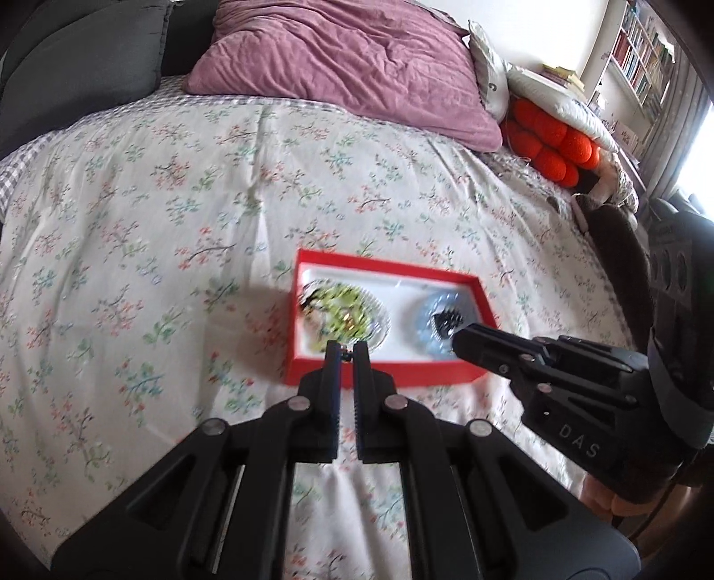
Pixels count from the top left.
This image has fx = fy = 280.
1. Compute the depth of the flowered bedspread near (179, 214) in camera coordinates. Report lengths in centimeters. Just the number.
25
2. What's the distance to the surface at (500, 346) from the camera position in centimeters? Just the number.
12
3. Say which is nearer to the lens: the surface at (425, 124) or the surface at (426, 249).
surface at (426, 249)
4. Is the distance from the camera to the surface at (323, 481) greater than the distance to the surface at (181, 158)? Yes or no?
No
